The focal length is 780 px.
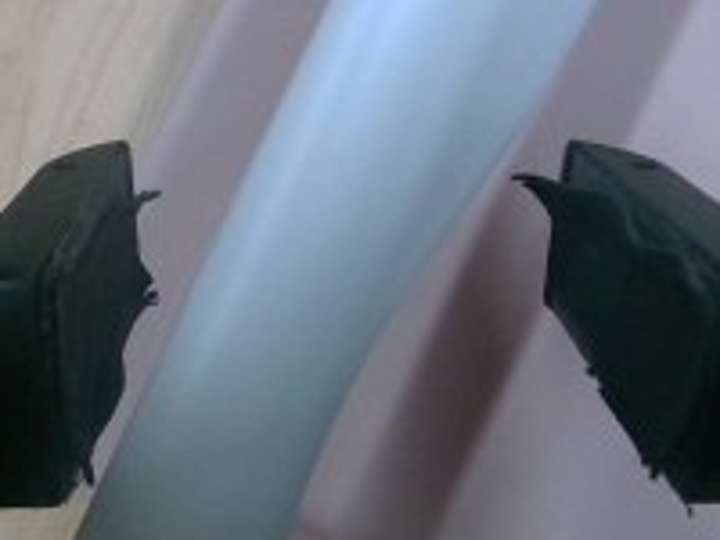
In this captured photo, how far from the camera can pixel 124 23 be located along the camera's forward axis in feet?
0.902

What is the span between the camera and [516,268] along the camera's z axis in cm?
16.7

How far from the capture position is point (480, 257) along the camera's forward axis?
0.547 feet

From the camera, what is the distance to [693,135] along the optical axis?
0.554ft

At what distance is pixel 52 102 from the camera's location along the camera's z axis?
0.275 m

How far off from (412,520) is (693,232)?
101mm

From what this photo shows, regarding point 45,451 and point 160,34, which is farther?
point 160,34

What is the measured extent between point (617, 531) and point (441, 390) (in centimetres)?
4.4

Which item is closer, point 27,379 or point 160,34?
point 27,379

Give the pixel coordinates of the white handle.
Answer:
(379, 149)

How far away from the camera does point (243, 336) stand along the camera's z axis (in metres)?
0.086

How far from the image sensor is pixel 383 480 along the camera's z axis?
0.167m

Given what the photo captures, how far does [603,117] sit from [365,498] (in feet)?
0.311

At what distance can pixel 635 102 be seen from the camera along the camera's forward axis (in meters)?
0.169

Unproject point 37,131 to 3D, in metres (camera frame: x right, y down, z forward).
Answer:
(-0.119, -0.051, 0.275)

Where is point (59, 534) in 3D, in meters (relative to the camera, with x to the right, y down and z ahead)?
(-0.106, 0.093, 0.272)

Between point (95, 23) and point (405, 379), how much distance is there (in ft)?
0.622
